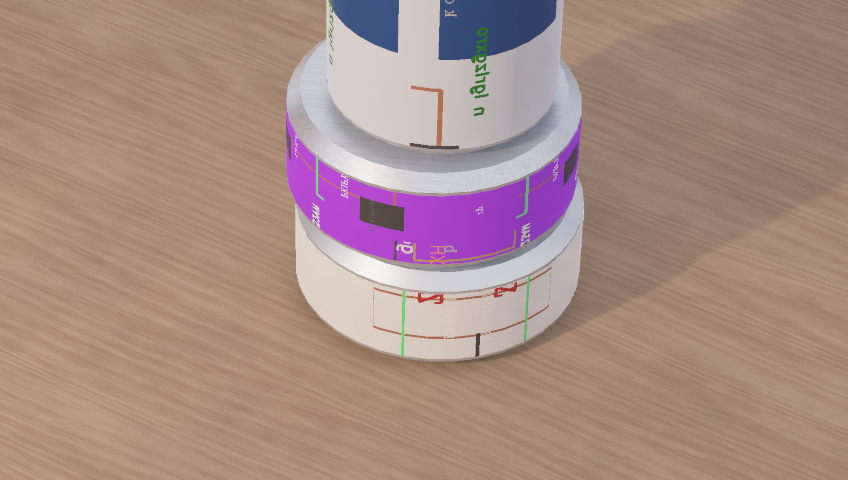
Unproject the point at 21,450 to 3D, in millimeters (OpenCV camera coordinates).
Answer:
(-113, 59, 853)

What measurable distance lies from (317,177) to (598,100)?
15.4 cm

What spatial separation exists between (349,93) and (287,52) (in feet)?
0.511

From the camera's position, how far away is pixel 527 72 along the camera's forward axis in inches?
32.83

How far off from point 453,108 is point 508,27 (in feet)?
0.094

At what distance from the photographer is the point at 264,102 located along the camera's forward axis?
97.6 centimetres

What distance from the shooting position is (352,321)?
0.880 meters

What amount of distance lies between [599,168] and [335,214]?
12.6 centimetres

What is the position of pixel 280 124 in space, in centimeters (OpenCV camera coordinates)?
(-4.6, -3.7, 96.7)

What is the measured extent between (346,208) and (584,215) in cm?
11.0

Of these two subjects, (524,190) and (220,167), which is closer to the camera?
(524,190)

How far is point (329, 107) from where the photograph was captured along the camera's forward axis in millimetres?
861

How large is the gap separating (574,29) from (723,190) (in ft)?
0.306

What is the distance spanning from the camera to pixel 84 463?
0.850m

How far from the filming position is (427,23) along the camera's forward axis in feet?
2.665

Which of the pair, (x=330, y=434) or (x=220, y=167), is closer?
(x=330, y=434)

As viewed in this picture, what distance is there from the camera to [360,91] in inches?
33.02

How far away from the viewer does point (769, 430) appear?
34.10 inches

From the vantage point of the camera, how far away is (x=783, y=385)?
88.1 cm

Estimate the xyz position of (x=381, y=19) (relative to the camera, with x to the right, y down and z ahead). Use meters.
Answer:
(-0.011, -0.059, 0.817)

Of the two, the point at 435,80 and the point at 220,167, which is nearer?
the point at 435,80
